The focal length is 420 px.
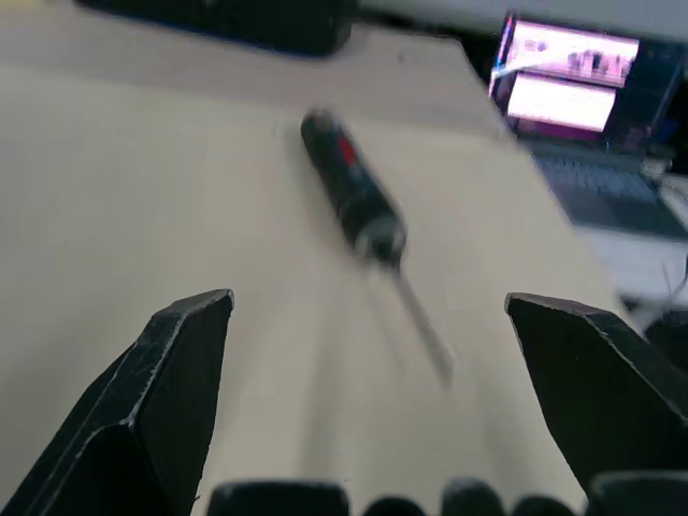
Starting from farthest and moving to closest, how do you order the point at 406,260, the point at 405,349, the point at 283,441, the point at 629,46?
the point at 629,46 → the point at 406,260 → the point at 405,349 → the point at 283,441

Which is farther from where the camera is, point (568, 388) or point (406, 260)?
point (406, 260)

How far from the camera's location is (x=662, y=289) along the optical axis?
0.577 meters

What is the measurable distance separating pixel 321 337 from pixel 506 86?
71.6 cm

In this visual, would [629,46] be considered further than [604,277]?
Yes

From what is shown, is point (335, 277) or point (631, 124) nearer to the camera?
point (335, 277)

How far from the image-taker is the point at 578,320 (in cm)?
7.7

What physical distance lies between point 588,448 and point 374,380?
13.7 centimetres

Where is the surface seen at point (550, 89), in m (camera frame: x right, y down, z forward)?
(0.368, -0.306, 0.763)

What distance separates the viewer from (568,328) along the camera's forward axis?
8.0 centimetres

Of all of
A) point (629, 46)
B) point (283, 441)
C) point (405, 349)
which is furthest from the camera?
point (629, 46)

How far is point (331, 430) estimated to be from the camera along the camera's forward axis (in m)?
0.185

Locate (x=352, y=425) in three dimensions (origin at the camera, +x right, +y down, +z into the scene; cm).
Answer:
(0.2, 7.4, 18.8)

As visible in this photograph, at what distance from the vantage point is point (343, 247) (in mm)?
271

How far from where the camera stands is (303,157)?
1.120 feet

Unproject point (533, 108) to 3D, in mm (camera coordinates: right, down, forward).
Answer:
(345, -280, 783)

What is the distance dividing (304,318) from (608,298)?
201 mm

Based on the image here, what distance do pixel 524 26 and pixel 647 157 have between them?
0.359 m

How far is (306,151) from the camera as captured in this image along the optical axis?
1.144 ft

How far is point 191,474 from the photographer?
2.81 inches

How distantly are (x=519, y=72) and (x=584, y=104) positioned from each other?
139 mm

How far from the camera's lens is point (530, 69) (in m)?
0.744

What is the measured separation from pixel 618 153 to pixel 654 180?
0.085m
